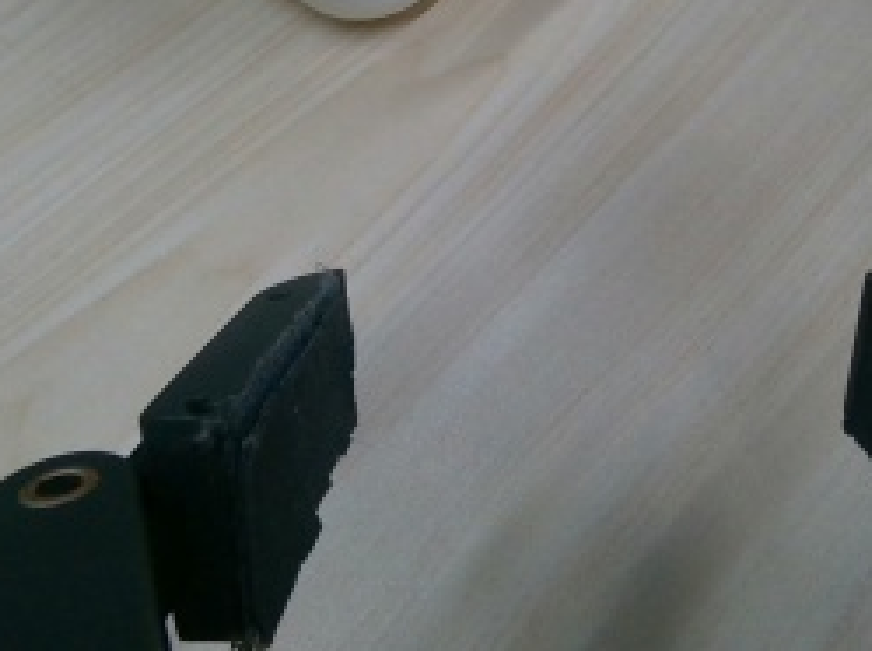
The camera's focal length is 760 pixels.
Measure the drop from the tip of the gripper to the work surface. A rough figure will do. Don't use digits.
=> Thirty-nine millimetres.
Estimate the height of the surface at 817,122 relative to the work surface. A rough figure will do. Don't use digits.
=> Zero millimetres.
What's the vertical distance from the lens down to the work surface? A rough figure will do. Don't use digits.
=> One hundred forty-three millimetres.
